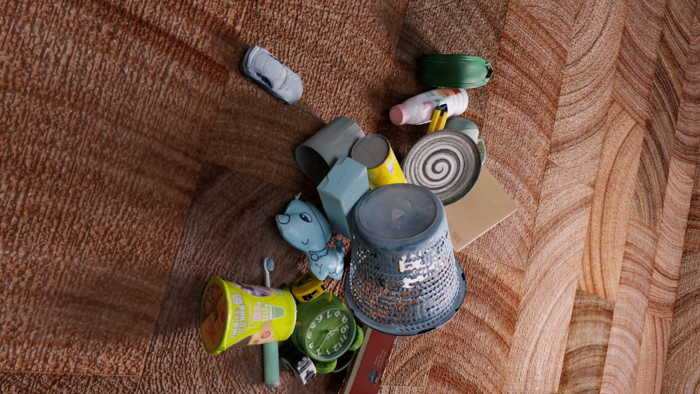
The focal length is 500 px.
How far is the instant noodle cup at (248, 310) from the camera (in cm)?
77.2
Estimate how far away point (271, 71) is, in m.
0.808
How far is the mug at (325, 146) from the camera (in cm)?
89.5
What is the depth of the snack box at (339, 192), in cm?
87.7
